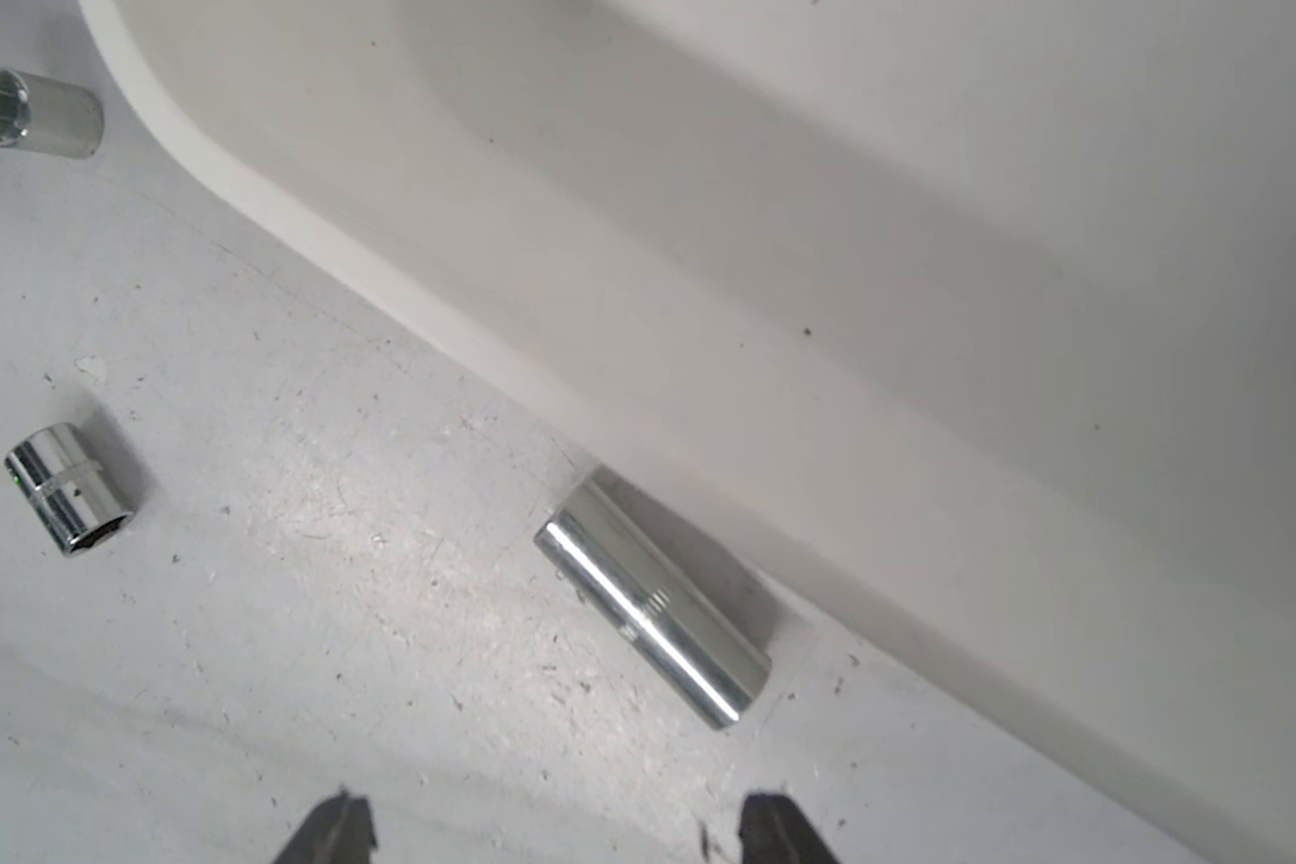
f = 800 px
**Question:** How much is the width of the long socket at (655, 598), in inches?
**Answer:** 0.6 in

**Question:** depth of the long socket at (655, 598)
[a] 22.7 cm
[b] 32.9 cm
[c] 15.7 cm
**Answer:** [c]

